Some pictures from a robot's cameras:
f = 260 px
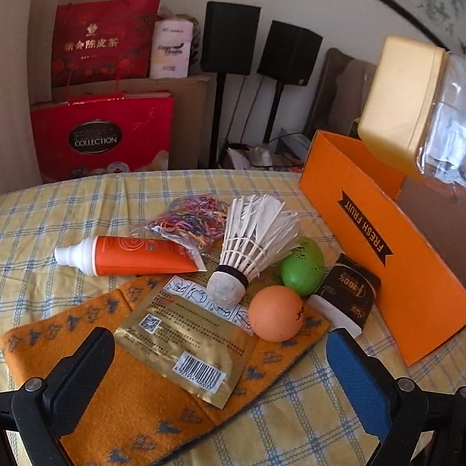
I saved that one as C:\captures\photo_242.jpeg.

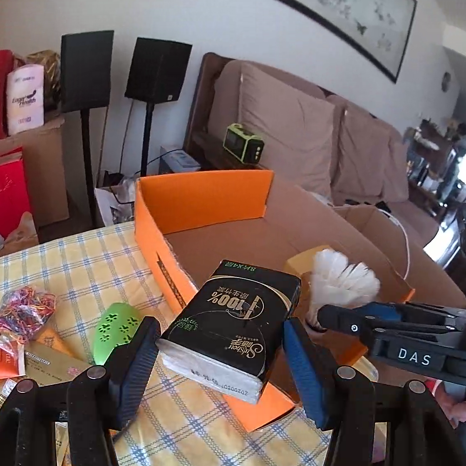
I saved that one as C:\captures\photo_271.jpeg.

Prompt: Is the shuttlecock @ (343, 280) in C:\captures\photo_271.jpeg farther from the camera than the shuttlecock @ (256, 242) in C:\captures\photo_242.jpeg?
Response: Yep

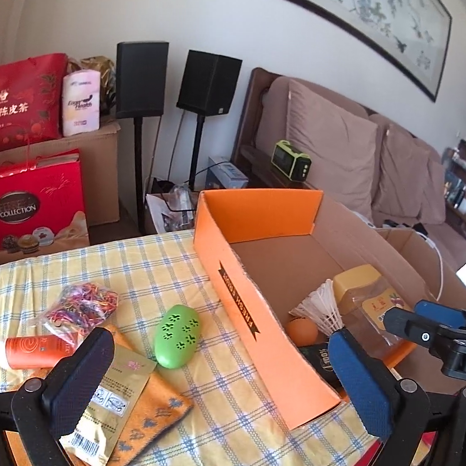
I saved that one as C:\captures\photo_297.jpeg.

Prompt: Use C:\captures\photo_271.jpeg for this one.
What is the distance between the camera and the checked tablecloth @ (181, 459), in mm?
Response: 162 millimetres

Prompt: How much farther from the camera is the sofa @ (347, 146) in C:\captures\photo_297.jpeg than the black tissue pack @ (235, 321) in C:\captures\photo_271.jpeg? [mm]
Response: 781 millimetres

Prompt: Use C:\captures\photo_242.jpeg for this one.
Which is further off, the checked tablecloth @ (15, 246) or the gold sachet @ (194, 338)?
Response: The checked tablecloth

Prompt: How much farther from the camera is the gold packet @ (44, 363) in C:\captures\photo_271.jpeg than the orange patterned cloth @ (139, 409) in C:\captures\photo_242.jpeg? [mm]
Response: 57 millimetres

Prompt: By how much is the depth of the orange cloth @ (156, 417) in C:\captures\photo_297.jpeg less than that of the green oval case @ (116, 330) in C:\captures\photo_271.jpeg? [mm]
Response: 32 millimetres

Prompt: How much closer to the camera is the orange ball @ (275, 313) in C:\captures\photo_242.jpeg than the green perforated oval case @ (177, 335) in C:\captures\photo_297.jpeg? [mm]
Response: 88 millimetres

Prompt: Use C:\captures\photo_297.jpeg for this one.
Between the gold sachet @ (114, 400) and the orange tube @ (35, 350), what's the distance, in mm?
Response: 92 millimetres

